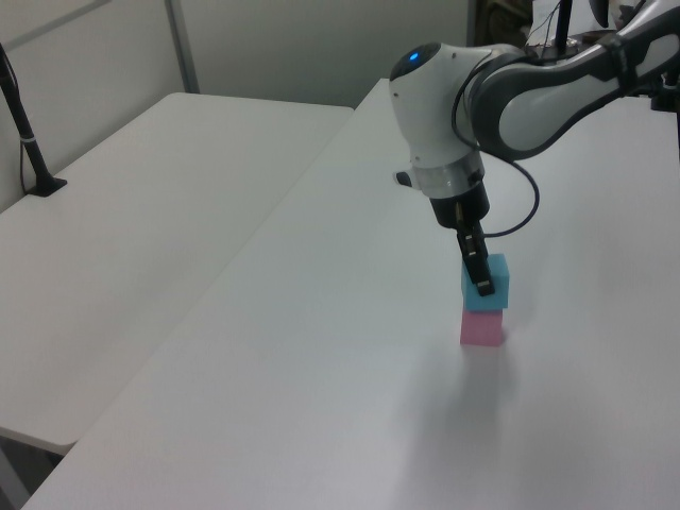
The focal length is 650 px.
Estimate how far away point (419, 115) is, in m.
0.777
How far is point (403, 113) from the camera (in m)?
0.788
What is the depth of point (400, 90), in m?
0.773
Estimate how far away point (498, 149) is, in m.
0.724
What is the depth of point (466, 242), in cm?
87.4
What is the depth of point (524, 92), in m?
0.685
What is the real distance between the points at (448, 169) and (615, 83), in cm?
21.2
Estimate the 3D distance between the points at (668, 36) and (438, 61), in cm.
24.3
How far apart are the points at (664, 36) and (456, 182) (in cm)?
27.6
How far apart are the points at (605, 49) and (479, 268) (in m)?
0.314
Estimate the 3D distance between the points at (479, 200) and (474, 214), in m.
0.019
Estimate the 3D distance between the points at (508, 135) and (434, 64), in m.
0.129
